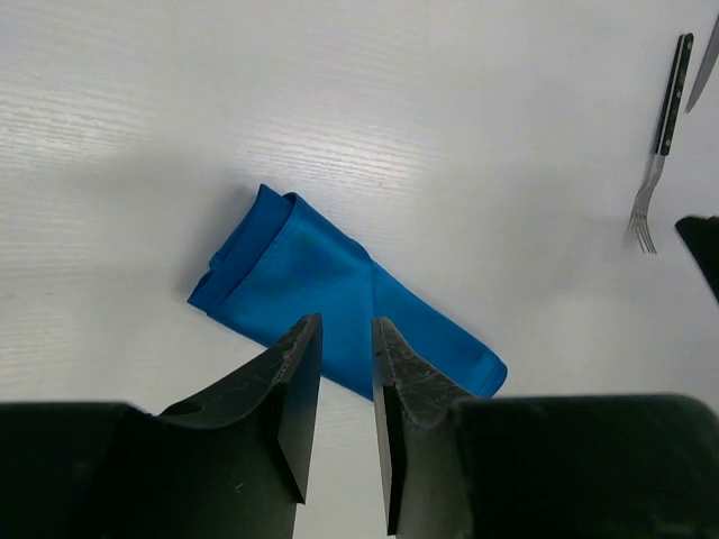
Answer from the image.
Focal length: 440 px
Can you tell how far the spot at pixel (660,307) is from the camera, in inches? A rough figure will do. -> approximately 20 in
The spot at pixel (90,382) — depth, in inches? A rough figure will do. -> approximately 10 in
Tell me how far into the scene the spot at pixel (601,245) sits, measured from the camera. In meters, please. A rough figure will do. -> approximately 0.43 m
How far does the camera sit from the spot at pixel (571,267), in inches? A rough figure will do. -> approximately 16 in
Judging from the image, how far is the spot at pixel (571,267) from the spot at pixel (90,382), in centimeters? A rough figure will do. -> approximately 40 cm
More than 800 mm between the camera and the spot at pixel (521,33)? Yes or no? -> no
